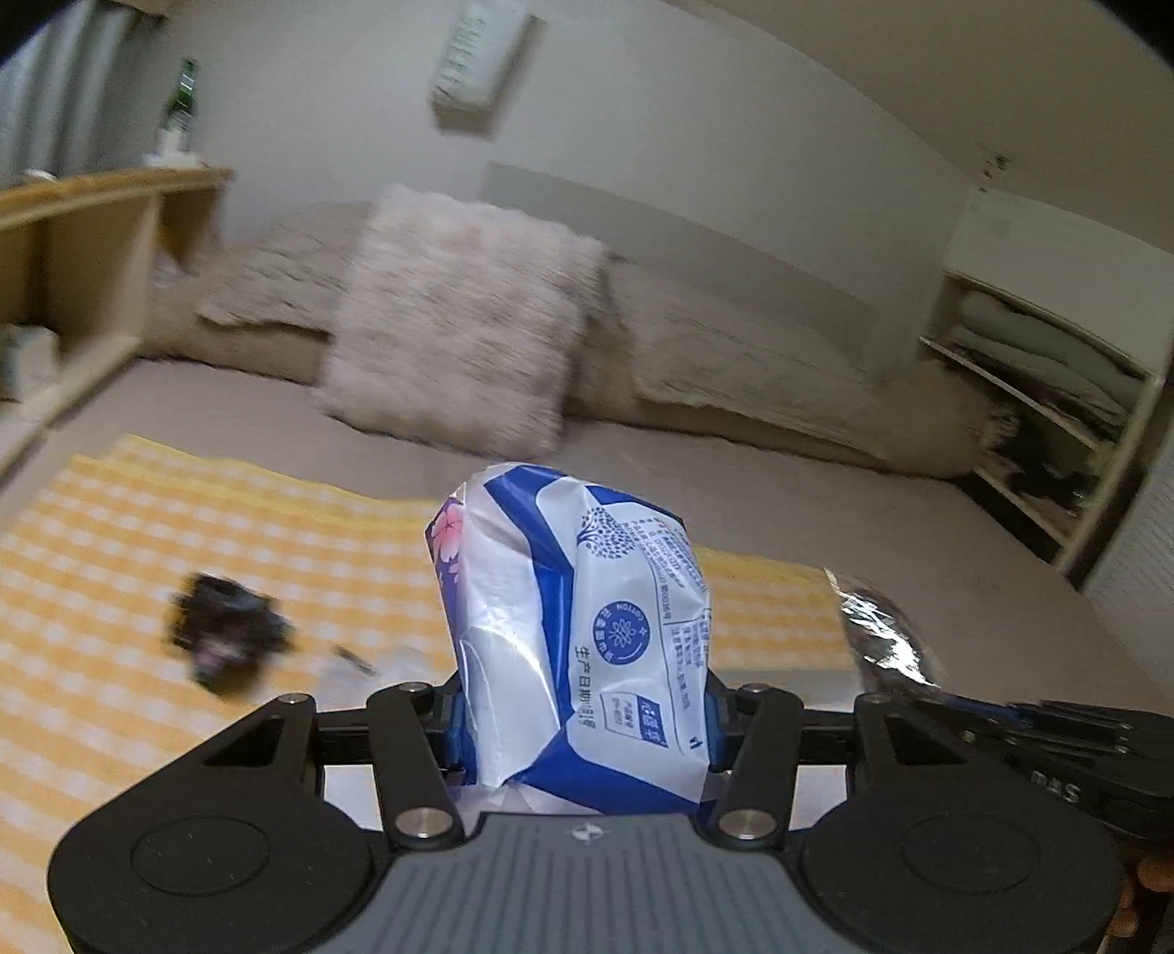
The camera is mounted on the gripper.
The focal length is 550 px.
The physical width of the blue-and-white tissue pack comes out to 5.8 cm.
